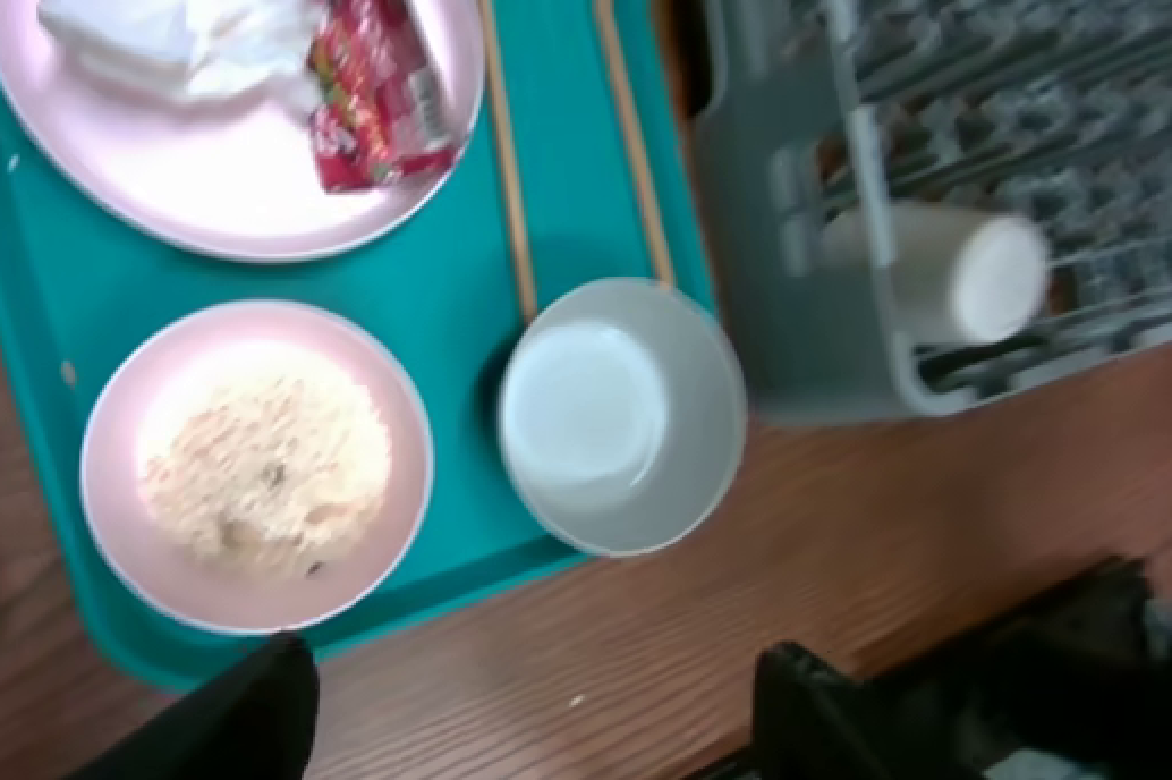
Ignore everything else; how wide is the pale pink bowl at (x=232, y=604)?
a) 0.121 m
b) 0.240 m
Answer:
a
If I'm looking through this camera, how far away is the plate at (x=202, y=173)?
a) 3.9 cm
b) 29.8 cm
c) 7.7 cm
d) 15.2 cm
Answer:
b
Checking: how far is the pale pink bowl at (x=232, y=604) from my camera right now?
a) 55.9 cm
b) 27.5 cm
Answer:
b
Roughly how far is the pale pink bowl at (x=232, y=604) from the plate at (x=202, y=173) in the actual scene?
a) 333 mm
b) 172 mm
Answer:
b
